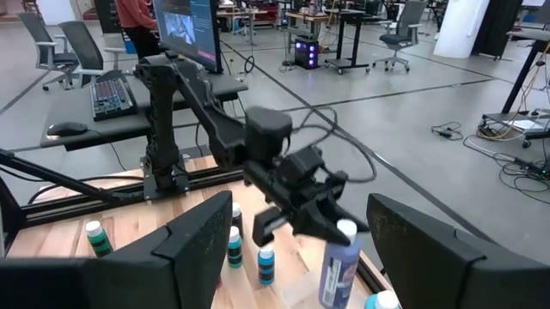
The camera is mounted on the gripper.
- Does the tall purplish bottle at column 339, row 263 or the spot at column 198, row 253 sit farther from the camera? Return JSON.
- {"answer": "tall purplish bottle at column 339, row 263"}
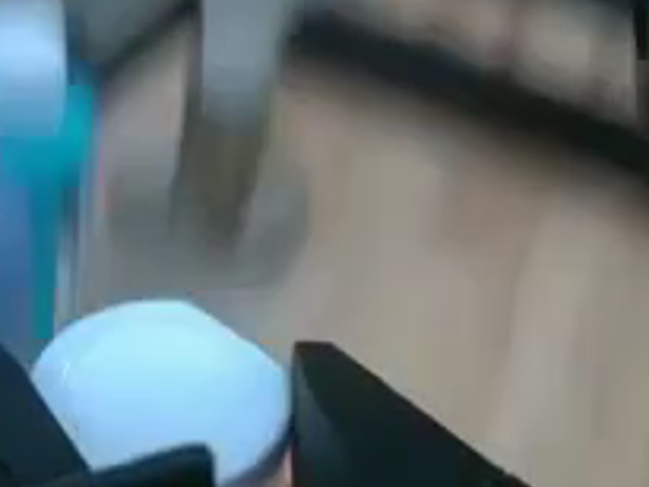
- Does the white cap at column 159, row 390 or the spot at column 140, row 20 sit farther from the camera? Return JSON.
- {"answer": "spot at column 140, row 20"}
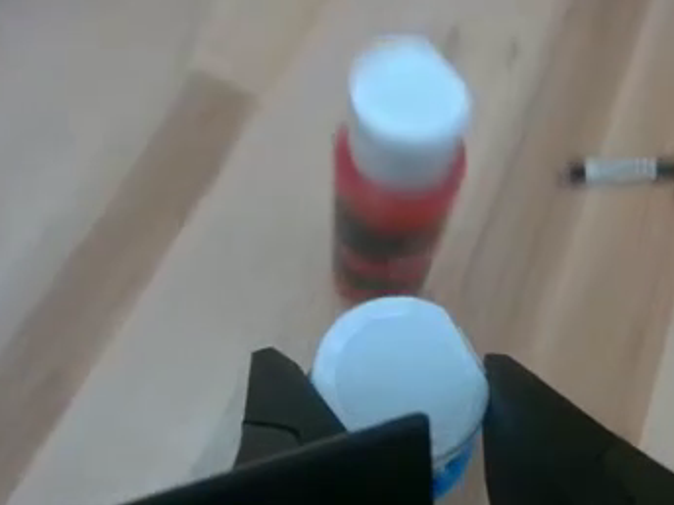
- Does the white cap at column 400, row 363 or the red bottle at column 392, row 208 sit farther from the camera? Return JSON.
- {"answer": "red bottle"}
